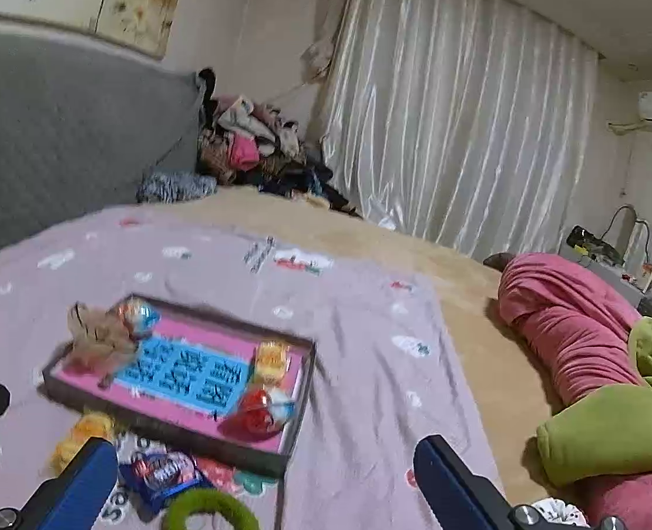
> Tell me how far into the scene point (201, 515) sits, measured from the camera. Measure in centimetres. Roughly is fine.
24 centimetres
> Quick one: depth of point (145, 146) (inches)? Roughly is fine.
50 inches
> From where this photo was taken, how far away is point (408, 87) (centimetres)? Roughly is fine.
237 centimetres
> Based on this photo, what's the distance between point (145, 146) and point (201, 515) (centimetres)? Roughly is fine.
138 centimetres
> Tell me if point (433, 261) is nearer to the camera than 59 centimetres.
no
